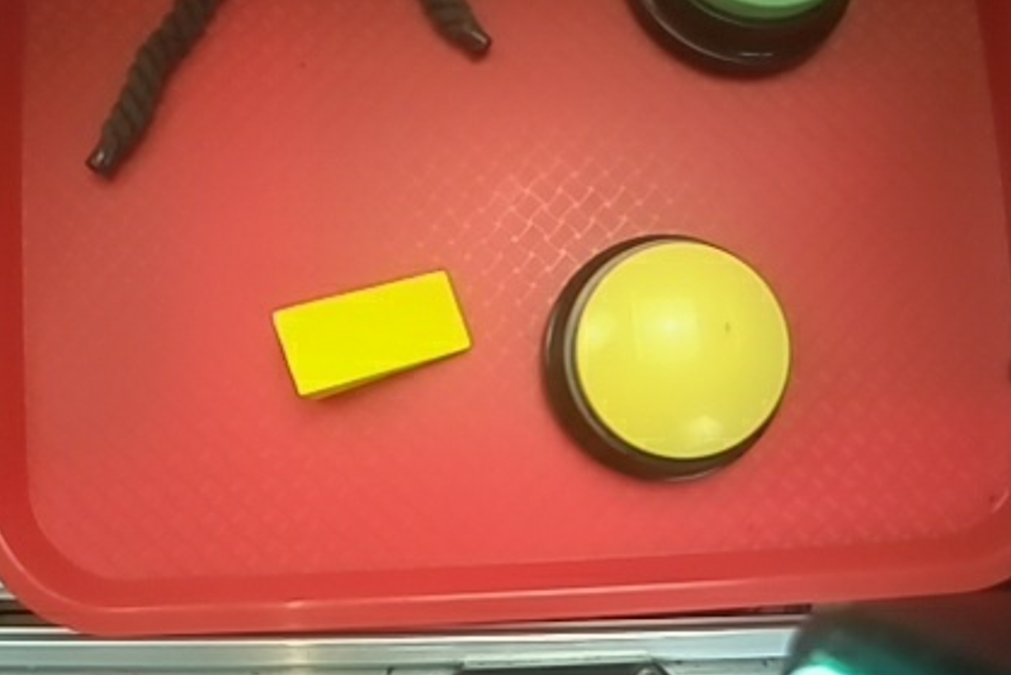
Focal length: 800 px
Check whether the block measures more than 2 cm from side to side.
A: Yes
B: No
A
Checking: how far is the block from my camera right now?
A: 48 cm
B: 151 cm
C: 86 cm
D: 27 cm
D
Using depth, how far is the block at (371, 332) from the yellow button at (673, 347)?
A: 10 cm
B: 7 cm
A
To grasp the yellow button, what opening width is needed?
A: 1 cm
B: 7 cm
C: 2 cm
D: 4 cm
B
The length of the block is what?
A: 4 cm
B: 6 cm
B
